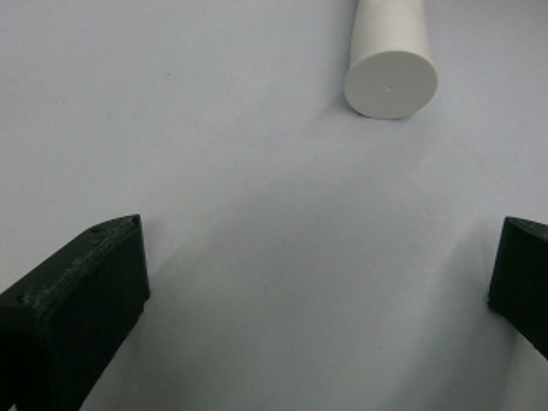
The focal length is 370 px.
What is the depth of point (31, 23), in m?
0.147
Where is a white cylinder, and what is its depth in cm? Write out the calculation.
Location: (391, 83)
Endpoints: (351, 59), (428, 59)
Size in pixels = 428 - 351 = 77 px
Actual size ≈ 2.1 cm
Distance = focal length * actual size / size in pixels = 370 * 2.1 / 77 = 10.1 cm
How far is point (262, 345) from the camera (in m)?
0.094
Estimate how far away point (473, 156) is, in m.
0.119
